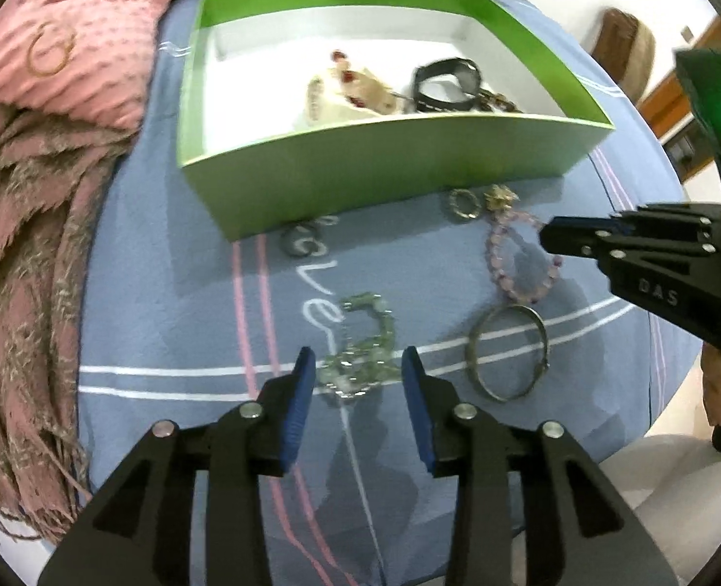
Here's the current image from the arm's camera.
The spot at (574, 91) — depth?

152 millimetres.

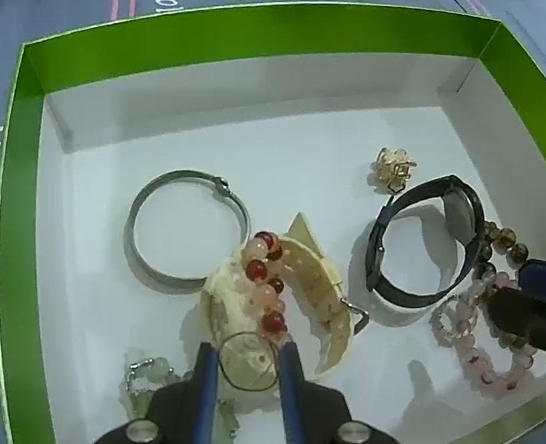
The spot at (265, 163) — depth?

217 millimetres.

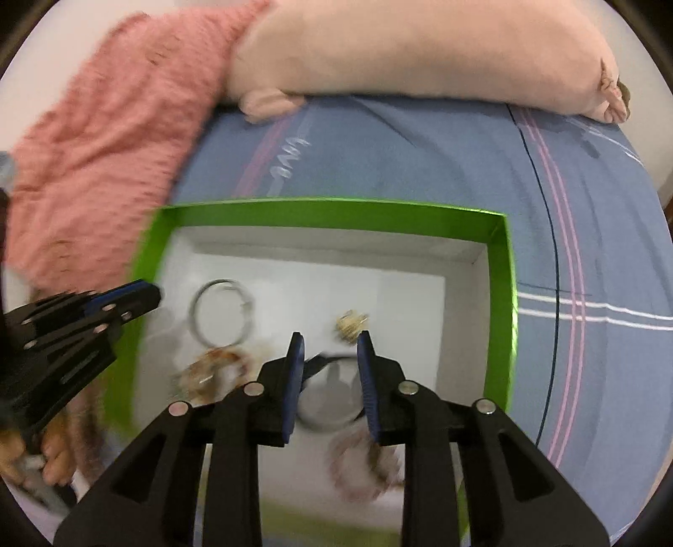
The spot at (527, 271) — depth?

171 millimetres.

